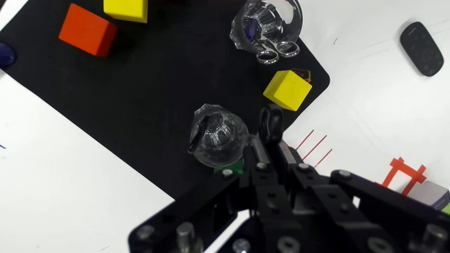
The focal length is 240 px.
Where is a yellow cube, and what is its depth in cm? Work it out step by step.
Location: (288, 89)
Edges: (272, 79), (303, 100)
Span in pixels = √((303 − 272)² + (100 − 79)²) = 37 px
Real span ≈ 6.4 cm
Depth = focal length × real span ÷ span in pixels = 240 × 6.4 ÷ 37 = 41.5 cm
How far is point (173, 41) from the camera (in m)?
0.389
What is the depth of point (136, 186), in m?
0.441
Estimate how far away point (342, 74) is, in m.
0.454
